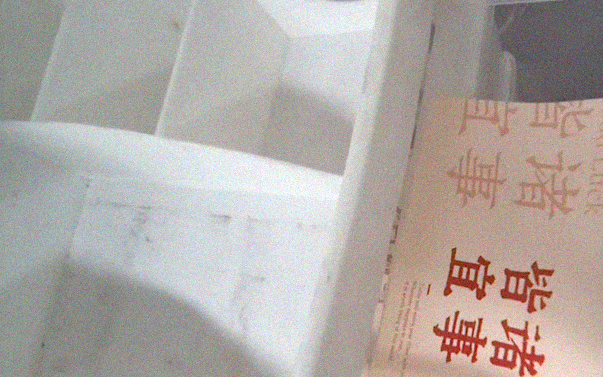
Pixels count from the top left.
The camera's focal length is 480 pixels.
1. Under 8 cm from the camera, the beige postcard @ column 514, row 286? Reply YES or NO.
NO.
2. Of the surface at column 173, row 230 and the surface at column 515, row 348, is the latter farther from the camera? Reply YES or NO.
NO.
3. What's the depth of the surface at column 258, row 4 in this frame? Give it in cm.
19.7
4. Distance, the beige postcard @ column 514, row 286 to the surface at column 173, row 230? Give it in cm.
14.4
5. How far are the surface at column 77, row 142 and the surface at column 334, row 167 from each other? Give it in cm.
9.5
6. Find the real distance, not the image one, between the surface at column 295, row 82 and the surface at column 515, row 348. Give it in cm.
13.3
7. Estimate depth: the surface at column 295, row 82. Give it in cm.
20.0
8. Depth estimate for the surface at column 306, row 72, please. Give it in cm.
19.8
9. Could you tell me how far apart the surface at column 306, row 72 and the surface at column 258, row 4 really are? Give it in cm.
2.8
